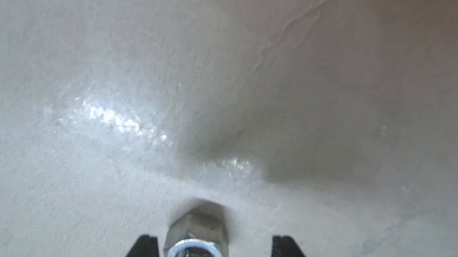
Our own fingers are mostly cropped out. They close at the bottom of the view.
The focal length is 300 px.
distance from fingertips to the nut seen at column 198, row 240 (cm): 2
